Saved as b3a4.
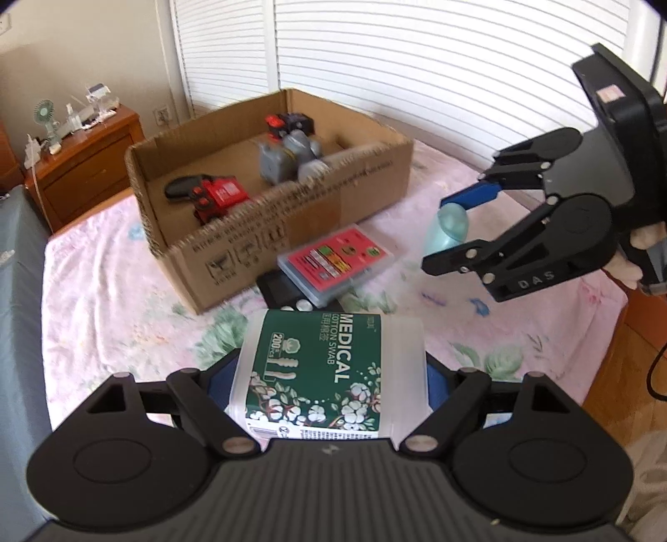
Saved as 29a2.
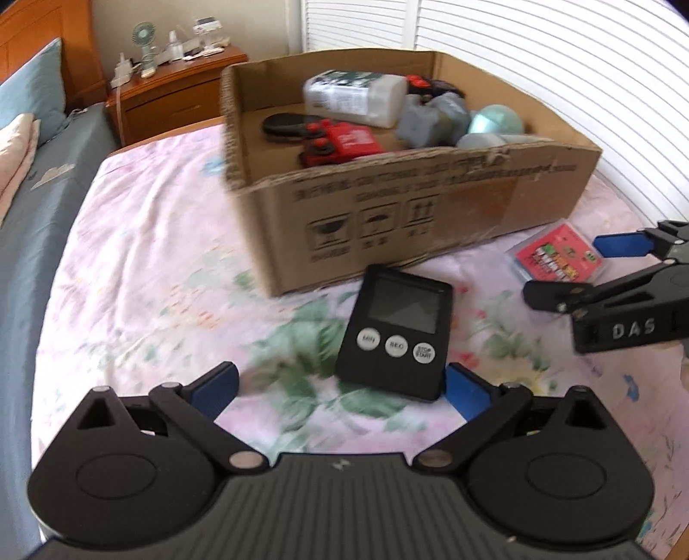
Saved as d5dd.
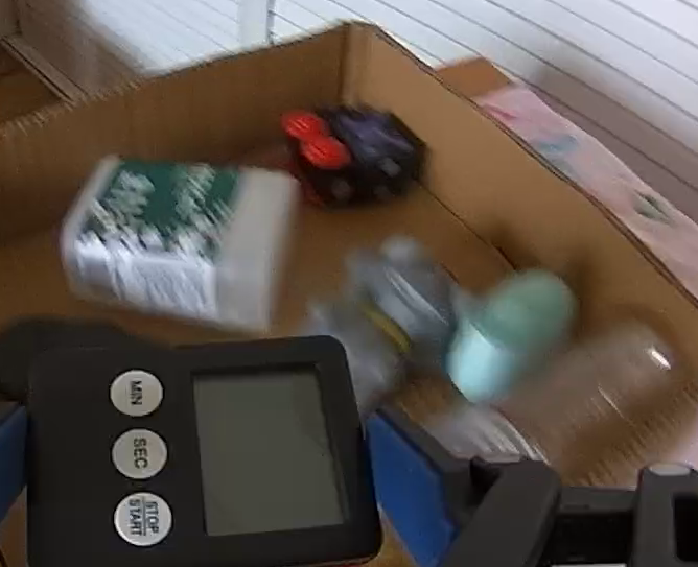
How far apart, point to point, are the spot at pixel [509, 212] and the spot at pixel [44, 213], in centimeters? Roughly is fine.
21 centimetres
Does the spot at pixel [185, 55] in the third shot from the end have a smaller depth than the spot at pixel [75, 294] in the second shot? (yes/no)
no
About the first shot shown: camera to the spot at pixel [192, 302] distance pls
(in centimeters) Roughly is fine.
22 centimetres
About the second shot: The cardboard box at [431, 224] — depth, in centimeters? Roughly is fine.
16 centimetres
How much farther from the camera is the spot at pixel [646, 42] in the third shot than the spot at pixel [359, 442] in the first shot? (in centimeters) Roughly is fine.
44 centimetres
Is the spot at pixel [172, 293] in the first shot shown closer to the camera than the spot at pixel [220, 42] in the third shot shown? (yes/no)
yes
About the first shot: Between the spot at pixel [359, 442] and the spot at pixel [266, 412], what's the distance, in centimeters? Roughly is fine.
6 centimetres
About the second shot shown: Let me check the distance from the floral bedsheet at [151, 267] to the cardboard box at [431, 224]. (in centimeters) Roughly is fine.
18 centimetres
